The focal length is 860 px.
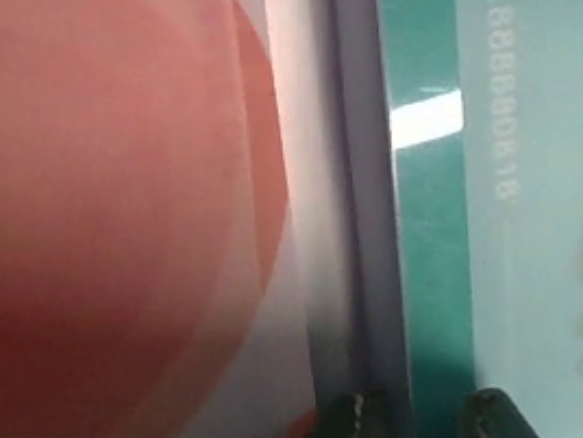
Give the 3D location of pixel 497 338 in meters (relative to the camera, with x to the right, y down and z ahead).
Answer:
(0.022, 0.013, 0.093)

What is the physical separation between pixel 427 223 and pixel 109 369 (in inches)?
1.28

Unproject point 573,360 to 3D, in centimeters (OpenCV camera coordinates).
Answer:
(3.3, 1.6, 9.7)

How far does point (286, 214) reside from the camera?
0.269 feet

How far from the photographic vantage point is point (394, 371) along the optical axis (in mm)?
92

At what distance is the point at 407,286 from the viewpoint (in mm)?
87

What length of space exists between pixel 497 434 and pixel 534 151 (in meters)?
0.03

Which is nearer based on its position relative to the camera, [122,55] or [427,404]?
[122,55]

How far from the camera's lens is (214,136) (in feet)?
0.25

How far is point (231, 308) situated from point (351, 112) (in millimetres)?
22

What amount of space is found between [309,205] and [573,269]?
0.03 m

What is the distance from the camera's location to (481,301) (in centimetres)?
9.0

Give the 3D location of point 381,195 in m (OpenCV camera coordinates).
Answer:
(0.009, -0.002, 0.084)

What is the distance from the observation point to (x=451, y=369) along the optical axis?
0.09 m

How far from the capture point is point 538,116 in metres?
0.09

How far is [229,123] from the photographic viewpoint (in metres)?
0.08

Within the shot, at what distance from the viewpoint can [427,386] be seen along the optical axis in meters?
0.09

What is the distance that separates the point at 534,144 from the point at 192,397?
4.2 centimetres
